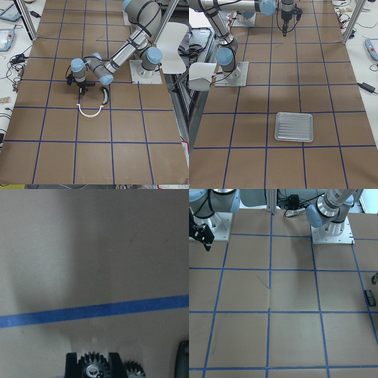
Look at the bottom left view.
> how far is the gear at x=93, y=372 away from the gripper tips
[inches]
0.5
